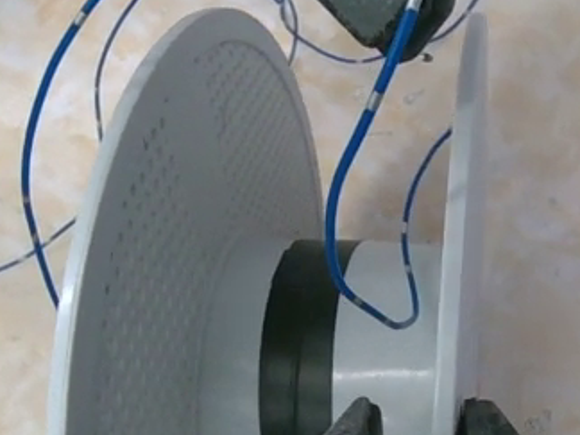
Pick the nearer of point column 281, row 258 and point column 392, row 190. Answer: point column 281, row 258
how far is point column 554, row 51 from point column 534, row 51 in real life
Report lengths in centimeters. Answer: 0.9 cm
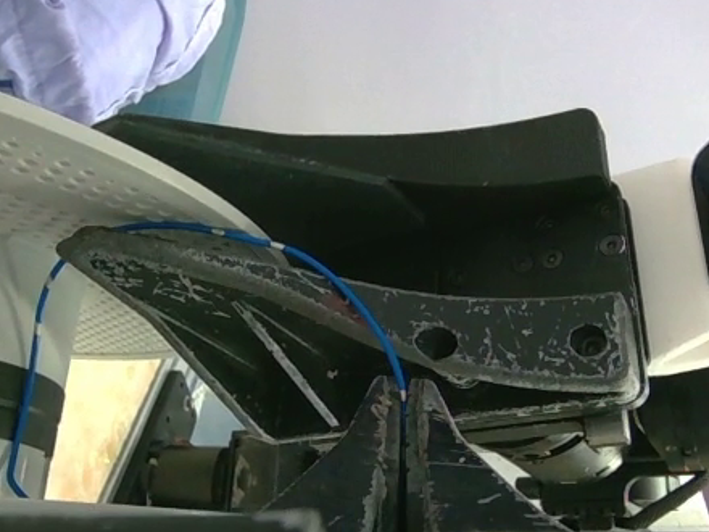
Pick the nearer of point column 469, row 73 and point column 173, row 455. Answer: point column 173, row 455
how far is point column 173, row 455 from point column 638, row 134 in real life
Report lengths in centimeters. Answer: 52.9 cm
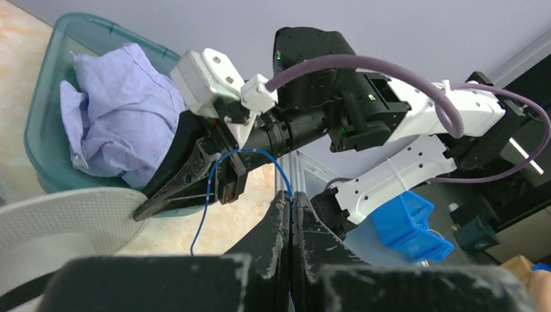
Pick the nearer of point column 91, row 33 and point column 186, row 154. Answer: point column 186, row 154
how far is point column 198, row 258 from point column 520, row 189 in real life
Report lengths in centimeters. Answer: 498.0 cm
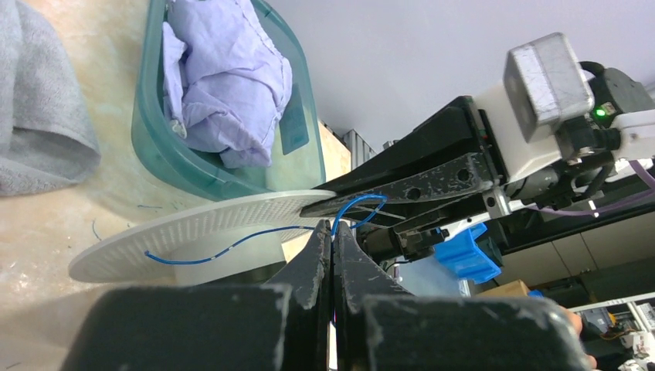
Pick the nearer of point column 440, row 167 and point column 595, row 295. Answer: point column 440, row 167
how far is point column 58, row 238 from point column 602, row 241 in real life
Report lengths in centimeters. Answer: 492.4 cm
